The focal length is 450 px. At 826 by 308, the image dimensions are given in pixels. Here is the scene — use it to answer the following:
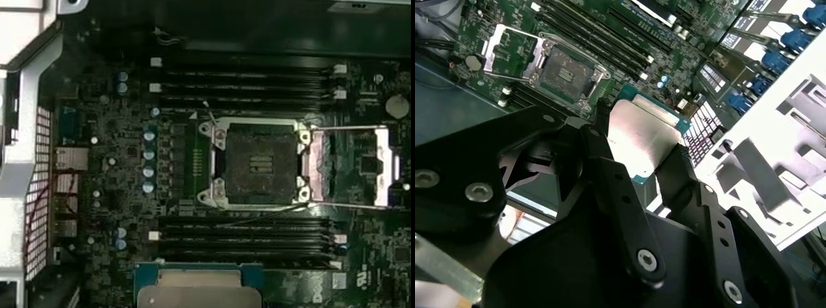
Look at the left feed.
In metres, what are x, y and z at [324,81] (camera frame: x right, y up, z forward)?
(0.097, 0.059, 0.373)

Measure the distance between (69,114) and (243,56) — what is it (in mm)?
148

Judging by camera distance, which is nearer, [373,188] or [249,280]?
[249,280]

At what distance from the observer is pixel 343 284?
0.377 meters

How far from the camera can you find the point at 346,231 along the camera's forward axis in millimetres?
378

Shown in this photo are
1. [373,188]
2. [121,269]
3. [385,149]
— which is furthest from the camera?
[373,188]

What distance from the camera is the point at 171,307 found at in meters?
0.151

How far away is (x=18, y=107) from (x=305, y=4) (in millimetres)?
160

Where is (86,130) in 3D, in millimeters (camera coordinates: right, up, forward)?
(-95, 19, 352)

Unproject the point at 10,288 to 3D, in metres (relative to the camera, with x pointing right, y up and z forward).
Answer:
(-0.091, -0.063, 0.201)

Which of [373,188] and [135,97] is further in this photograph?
[373,188]

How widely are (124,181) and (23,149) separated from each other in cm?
14.3

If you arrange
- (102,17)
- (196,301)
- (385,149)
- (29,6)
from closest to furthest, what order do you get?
(196,301)
(29,6)
(102,17)
(385,149)

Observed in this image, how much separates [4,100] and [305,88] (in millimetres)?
242

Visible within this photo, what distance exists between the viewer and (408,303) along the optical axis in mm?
385

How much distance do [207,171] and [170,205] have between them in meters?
0.040

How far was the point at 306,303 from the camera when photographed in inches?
14.69

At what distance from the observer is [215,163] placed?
363mm

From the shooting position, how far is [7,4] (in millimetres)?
202

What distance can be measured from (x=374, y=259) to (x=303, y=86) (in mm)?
155

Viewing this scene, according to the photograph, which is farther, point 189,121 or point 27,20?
point 189,121

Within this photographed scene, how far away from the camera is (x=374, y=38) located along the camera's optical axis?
1.081ft

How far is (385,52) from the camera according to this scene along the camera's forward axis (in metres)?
0.366
